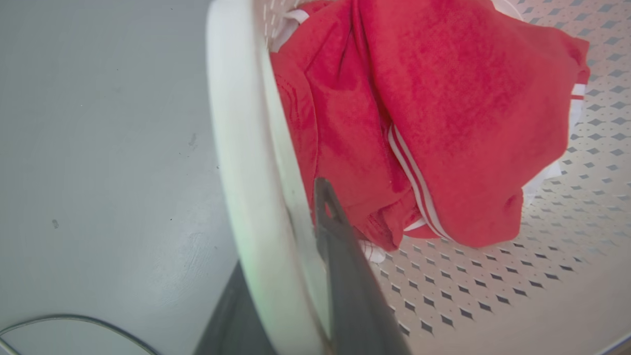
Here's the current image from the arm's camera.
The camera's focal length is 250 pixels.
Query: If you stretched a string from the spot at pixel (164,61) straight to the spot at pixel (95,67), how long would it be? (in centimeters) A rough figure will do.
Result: 11 cm or so.
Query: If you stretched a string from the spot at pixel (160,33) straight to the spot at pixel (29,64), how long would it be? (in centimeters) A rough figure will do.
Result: 21 cm or so.
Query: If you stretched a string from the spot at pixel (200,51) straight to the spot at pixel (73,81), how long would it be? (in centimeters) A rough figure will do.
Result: 21 cm or so.
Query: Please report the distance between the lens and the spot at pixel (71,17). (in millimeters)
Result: Approximately 369 mm.
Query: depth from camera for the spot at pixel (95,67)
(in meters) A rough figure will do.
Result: Looks like 0.38 m.
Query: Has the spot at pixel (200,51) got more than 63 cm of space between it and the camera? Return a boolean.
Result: false
